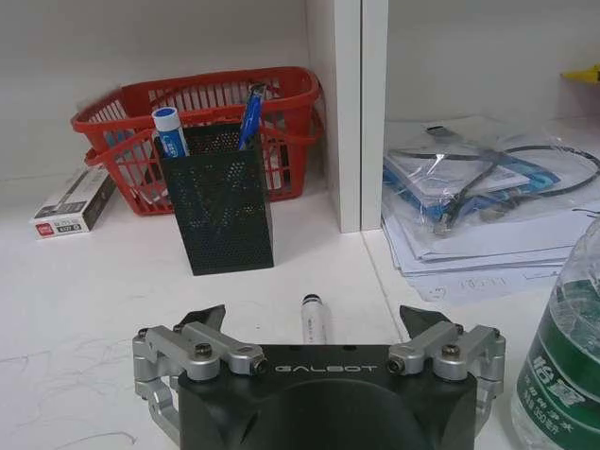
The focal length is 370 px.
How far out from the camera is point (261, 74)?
19.11 inches

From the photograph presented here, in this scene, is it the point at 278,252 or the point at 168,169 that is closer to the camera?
the point at 168,169

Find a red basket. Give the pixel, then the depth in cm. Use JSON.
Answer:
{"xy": [201, 112], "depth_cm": 33.2}

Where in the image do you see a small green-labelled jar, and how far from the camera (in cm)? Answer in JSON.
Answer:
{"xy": [564, 366], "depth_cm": 14.5}

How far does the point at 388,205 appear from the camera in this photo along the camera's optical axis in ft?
1.19

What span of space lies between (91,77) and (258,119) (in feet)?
1.05

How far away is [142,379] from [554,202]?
1.209 ft

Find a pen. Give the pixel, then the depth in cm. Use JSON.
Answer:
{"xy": [313, 329], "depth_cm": 24.3}

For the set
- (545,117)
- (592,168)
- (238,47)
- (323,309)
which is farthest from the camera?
(545,117)

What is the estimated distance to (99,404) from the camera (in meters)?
0.23

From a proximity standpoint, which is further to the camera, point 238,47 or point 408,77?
point 408,77

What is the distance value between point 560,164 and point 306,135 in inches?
10.54

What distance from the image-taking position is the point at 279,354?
134 millimetres

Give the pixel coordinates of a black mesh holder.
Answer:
(220, 200)

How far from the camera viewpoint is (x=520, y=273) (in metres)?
0.29

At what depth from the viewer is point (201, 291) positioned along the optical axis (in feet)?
1.00

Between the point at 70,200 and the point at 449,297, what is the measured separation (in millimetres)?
409

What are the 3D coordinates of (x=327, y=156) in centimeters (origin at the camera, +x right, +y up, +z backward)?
(2.9, 7.3, -39.5)

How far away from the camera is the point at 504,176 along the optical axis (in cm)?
36.1

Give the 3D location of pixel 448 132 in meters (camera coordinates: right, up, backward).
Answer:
(0.180, 0.112, -0.450)

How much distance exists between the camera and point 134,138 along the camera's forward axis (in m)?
0.34
